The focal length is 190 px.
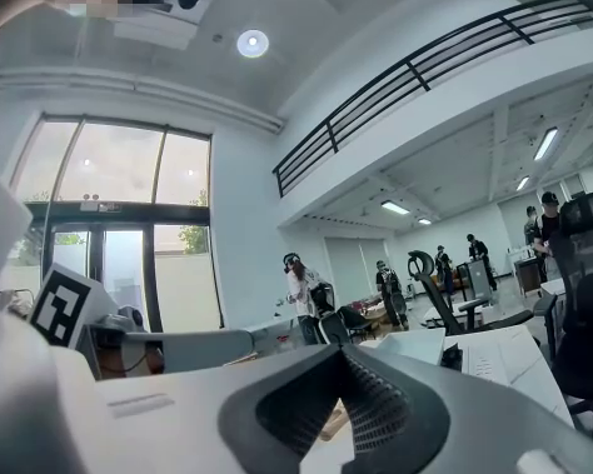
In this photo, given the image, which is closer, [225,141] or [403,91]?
[403,91]

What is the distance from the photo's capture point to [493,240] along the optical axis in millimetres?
3343

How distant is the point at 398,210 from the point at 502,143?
2.19 metres

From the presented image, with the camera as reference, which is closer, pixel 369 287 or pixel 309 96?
pixel 309 96

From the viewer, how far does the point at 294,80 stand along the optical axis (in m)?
3.04

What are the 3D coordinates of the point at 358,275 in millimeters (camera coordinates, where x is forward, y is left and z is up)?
(4453, -1524, -969)

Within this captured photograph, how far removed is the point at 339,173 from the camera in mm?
2355

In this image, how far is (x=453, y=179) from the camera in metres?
2.83

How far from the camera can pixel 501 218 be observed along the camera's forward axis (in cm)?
322.3

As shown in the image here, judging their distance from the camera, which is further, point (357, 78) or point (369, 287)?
point (369, 287)

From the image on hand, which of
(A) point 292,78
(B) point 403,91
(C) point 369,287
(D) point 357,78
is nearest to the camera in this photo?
(B) point 403,91

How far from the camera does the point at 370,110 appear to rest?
2.19 m

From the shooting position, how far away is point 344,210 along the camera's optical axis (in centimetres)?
387.4

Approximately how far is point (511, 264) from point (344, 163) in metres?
5.15

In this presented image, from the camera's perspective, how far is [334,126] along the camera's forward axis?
2673 mm

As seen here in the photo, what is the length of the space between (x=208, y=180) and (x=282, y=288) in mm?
2258

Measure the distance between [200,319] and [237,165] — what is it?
2.65m

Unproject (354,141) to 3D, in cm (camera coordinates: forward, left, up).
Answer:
(215.9, -67.9, 120.1)

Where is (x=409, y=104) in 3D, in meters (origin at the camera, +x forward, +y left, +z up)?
(1.584, -1.133, 1.476)

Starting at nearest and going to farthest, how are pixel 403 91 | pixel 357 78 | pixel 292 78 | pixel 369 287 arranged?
1. pixel 403 91
2. pixel 357 78
3. pixel 292 78
4. pixel 369 287

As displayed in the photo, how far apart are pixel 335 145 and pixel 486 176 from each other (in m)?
3.33

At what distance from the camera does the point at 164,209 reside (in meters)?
2.71

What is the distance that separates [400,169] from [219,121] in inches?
136.13
